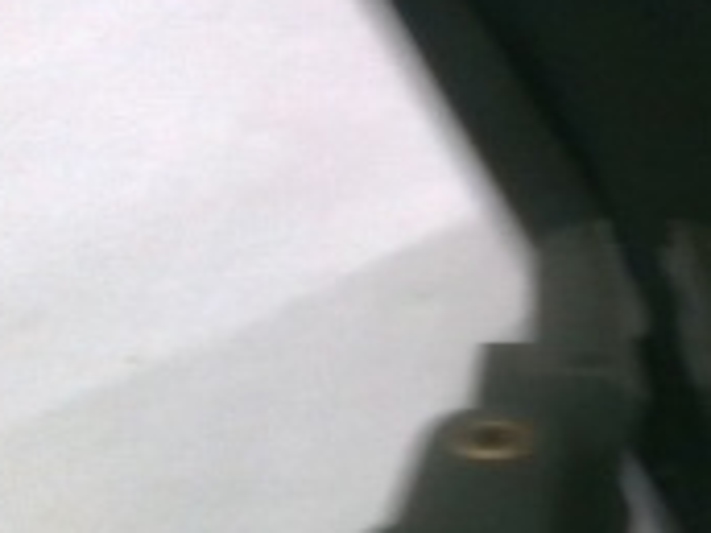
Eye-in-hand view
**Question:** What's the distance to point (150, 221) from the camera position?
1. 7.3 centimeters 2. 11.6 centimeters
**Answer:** 2

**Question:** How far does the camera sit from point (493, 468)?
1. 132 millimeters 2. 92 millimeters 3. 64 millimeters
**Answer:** 3

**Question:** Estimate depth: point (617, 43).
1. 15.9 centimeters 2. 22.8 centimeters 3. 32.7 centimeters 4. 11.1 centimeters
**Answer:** 4

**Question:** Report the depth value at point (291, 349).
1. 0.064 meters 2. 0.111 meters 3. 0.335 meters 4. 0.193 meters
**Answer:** 2

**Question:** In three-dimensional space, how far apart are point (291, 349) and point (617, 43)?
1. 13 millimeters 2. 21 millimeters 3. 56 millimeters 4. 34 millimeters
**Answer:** 3

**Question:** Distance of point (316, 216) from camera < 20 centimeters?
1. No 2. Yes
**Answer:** 2

